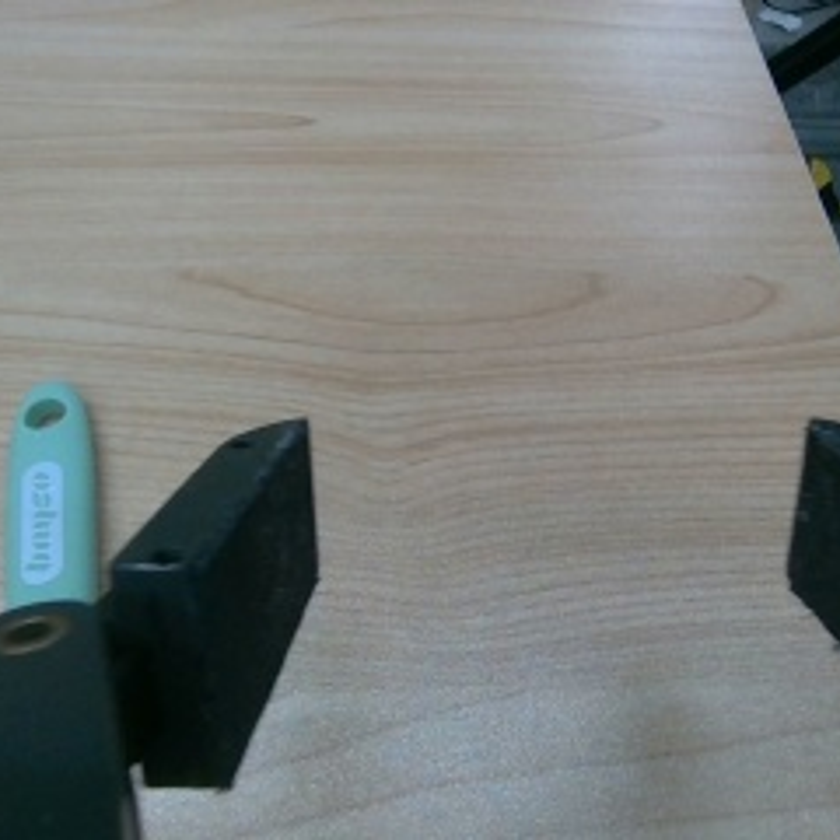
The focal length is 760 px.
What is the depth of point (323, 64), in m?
0.223
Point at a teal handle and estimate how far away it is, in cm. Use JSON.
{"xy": [54, 463], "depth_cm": 14.1}
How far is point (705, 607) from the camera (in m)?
0.139
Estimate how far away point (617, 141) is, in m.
0.210
